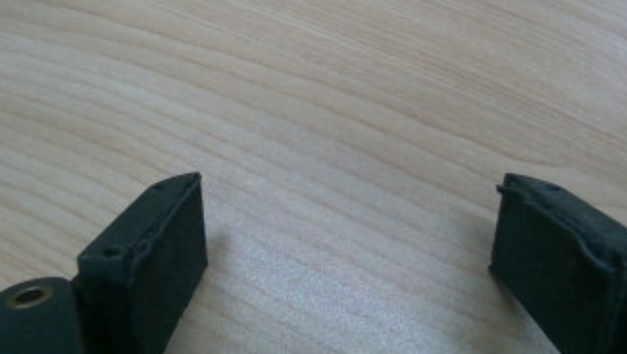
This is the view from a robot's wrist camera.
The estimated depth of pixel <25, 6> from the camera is 149mm.
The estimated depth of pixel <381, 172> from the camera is 120mm.
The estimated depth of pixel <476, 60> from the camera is 140mm.
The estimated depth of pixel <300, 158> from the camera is 122mm.
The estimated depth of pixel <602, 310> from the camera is 64mm.
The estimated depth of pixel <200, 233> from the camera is 89mm.
